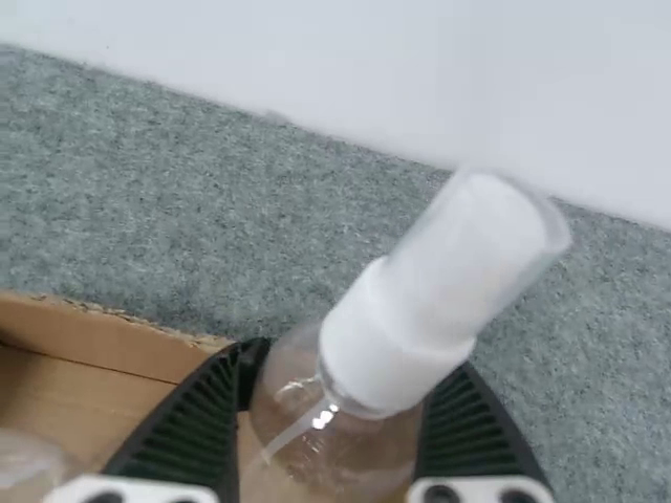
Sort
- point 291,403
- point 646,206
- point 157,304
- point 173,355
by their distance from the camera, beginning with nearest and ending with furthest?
1. point 291,403
2. point 173,355
3. point 157,304
4. point 646,206

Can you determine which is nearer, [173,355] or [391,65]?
[173,355]

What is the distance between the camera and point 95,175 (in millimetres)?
232

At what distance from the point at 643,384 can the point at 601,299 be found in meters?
0.049

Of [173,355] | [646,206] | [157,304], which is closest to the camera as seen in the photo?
[173,355]

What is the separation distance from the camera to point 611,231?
29.7 cm

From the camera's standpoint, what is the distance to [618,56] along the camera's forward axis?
222mm

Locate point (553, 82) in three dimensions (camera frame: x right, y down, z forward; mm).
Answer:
(104, -85, 238)

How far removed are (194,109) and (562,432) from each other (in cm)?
25.5

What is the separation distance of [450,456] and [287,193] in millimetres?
189

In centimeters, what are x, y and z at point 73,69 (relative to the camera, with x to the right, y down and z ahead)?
(-15.0, -10.1, 26.2)

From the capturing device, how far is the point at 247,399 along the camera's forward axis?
112mm

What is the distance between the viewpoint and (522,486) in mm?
77

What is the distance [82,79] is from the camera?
0.854ft

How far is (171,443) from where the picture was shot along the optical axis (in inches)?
3.21

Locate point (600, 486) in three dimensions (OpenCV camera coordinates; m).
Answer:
(0.116, 0.107, 0.216)

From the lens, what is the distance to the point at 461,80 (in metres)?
0.244

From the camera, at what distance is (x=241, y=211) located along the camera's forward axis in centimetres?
24.2

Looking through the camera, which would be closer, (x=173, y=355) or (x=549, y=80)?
(x=173, y=355)

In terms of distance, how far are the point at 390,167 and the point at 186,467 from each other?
225mm

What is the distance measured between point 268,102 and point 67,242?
12.9 cm

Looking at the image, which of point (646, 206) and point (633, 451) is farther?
point (646, 206)

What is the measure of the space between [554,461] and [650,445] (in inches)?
2.25
